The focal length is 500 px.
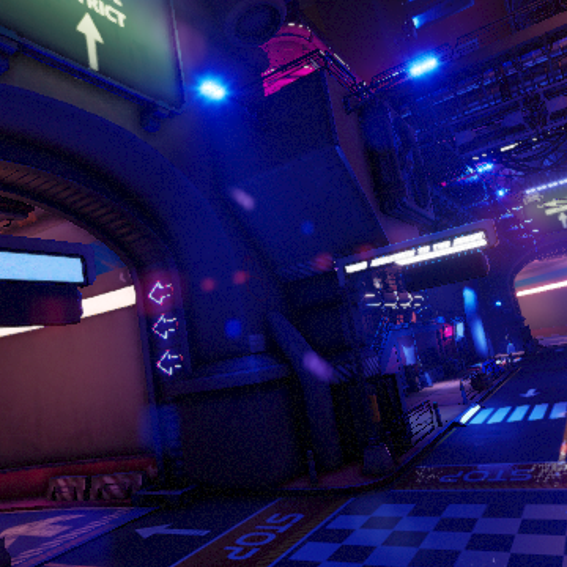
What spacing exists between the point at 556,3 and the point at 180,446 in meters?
62.3

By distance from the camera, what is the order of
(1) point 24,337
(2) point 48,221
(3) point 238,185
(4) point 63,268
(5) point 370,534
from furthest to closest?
(1) point 24,337 > (2) point 48,221 > (3) point 238,185 > (5) point 370,534 > (4) point 63,268

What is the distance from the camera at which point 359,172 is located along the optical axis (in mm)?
17373

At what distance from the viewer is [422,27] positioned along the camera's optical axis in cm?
7729

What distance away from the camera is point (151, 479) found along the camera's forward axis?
20377mm

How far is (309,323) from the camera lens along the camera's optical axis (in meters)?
21.2

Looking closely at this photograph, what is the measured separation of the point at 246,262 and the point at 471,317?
44.5 m

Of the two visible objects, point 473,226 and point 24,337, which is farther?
point 24,337

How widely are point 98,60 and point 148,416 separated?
45.9 ft

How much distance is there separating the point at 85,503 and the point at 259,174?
14414 millimetres

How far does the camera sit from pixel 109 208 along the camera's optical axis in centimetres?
1858

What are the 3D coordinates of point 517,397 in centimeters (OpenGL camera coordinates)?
(1292, -628, -2832)

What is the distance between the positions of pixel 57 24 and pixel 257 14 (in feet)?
29.0

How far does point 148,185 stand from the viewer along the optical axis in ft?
58.6

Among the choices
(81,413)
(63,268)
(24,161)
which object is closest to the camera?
(63,268)

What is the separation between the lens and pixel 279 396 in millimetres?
18505

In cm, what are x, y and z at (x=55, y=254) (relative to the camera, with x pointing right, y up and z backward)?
(-452, 59, -990)

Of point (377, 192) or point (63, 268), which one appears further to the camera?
point (377, 192)

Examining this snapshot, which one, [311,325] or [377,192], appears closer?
[377,192]

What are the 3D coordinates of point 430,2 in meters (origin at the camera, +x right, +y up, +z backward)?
(22.46, 43.15, -76.47)

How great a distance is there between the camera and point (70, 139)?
1543cm

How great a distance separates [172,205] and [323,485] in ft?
36.2

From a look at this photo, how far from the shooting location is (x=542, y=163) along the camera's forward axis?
62331mm
